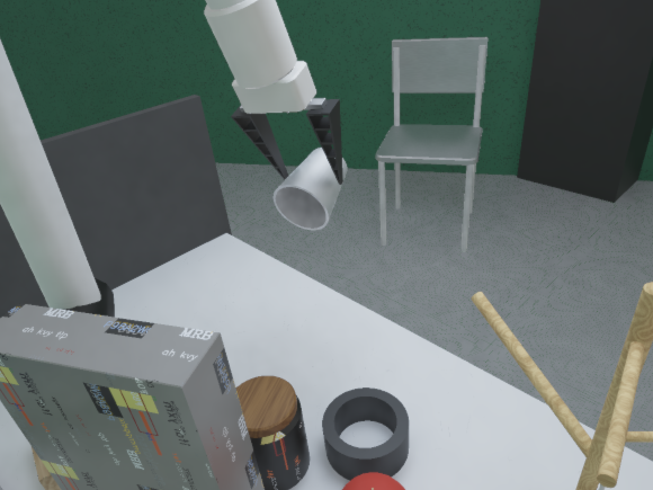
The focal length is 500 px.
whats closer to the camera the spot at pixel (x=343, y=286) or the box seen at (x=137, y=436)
the box seen at (x=137, y=436)
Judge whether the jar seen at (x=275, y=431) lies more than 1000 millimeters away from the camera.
no
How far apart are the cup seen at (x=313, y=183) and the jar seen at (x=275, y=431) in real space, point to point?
272 millimeters
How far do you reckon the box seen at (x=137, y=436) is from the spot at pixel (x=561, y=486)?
462 millimeters
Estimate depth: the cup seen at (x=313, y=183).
558 millimeters
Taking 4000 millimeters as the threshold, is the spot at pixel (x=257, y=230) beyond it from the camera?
no
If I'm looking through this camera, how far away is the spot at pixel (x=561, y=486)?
546 millimeters
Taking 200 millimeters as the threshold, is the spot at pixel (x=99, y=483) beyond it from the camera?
yes
